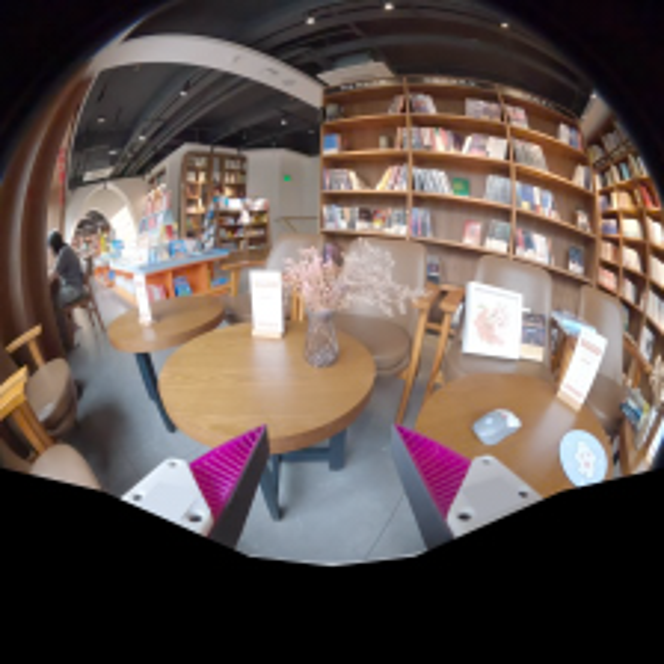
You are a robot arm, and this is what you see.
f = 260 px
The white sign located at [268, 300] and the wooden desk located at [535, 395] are 85.4 cm apart.
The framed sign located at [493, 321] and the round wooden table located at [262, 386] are 92.6 cm apart.
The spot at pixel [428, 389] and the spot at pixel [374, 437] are 34.5 cm apart.
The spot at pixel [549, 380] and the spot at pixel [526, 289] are 47.1 cm apart.
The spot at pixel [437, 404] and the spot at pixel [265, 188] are 613.4 cm apart.
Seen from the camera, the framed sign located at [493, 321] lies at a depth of 93.7 cm.
